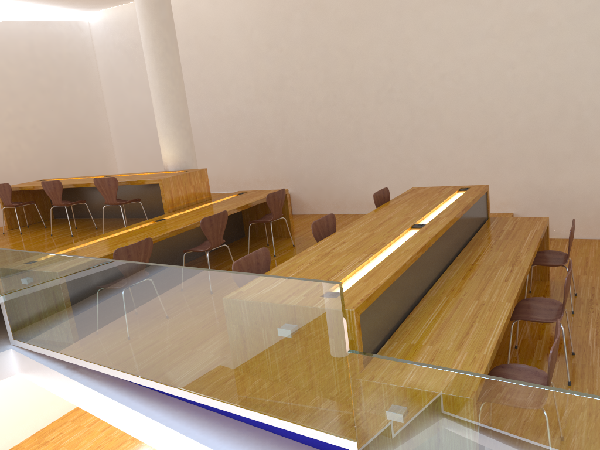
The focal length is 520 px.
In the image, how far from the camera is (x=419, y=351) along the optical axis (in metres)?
2.56

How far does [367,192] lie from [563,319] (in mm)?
3556

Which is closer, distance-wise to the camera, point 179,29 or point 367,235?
point 367,235

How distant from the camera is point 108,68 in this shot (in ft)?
29.9

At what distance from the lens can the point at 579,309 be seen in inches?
165

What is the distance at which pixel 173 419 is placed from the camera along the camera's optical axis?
3.22m

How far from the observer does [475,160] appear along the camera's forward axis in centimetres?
640

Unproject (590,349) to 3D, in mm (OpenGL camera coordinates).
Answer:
(1995, -854, -3563)

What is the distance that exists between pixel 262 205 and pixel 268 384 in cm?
408

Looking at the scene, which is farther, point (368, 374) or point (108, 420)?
point (108, 420)

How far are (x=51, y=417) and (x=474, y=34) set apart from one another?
334 inches

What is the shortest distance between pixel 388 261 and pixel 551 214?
396cm

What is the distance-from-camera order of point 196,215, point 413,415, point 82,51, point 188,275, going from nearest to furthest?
point 413,415, point 188,275, point 196,215, point 82,51

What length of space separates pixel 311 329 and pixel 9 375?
3.05m

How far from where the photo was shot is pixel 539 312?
3.38m

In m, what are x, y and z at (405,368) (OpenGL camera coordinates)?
(0.44, -0.59, -2.15)

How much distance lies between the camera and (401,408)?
2.21m

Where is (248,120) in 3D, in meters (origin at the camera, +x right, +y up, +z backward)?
(-0.79, 1.59, -7.92)

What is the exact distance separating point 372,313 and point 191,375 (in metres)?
1.14

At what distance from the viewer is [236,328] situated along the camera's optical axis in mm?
2670

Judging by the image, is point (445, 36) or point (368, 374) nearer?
point (368, 374)

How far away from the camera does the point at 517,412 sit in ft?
6.29

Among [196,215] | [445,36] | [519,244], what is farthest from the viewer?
[445,36]
